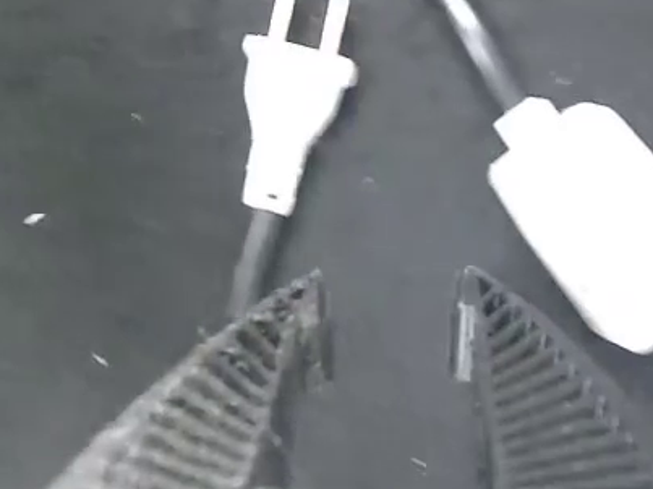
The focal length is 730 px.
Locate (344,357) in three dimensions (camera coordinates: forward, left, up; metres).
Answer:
(0.179, -0.004, -0.027)

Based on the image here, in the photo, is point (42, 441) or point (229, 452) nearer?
point (229, 452)

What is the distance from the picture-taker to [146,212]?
0.184 meters

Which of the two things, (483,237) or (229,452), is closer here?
(229,452)

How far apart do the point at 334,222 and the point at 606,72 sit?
2.97 inches

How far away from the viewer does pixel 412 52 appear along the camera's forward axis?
17.6 centimetres

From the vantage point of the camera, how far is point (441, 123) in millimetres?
176

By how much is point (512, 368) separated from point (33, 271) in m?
0.130

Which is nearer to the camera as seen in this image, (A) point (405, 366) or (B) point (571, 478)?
(B) point (571, 478)

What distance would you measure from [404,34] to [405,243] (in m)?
0.051

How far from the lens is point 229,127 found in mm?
182

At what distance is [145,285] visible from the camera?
0.185 meters

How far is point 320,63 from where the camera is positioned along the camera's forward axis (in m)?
0.172

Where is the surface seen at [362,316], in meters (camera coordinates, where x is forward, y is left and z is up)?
(0.178, -0.009, -0.017)

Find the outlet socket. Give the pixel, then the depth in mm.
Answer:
[611, 222], 149 mm

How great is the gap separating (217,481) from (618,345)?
11.7 centimetres

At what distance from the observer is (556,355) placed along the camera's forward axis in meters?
0.103

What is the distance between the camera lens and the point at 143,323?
0.185 meters
